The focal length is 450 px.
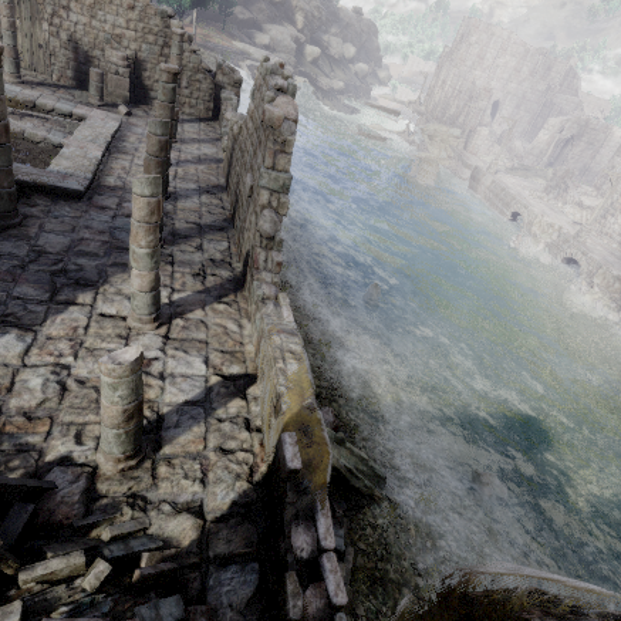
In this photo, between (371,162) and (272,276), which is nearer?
(272,276)

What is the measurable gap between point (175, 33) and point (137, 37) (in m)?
3.36

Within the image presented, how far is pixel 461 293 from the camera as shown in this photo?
984 inches

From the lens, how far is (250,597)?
5930 mm

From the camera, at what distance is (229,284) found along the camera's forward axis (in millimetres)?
12386

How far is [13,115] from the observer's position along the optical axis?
19.1 metres

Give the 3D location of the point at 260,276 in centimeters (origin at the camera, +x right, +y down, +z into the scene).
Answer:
(-122, -80, 1129)

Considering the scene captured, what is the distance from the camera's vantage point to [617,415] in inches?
734

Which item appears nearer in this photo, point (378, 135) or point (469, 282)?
point (469, 282)

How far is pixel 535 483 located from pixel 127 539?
12.6 m

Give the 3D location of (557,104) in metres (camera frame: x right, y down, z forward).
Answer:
(34.09, -28.10, 65.28)

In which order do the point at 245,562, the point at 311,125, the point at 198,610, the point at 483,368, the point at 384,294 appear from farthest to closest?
the point at 311,125 → the point at 384,294 → the point at 483,368 → the point at 245,562 → the point at 198,610

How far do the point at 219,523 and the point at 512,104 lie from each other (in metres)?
78.1

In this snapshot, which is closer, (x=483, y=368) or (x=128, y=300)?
(x=128, y=300)

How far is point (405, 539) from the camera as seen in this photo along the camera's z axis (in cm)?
1025

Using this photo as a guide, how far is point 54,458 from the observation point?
6.92m

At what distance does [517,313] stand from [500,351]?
491 cm

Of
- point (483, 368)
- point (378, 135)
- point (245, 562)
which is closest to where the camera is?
point (245, 562)

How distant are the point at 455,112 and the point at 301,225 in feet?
152

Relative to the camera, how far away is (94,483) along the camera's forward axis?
6.74 meters

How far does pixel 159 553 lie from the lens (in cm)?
595

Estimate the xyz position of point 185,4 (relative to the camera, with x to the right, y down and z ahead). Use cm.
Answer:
(-1405, -3405, 5427)

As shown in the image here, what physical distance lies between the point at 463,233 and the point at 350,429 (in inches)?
976
